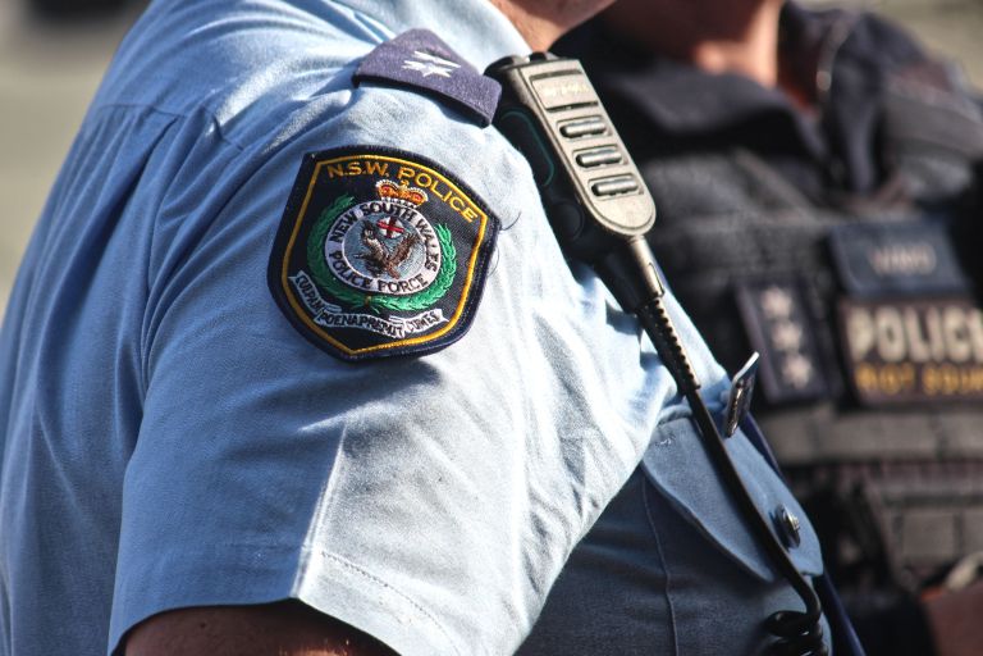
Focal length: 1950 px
* **estimated width of the embroidered badge:** 8 cm.
* **point-to-point distance the epaulette @ x=431, y=73–the embroidered badge @ x=379, y=255:** 10 cm.
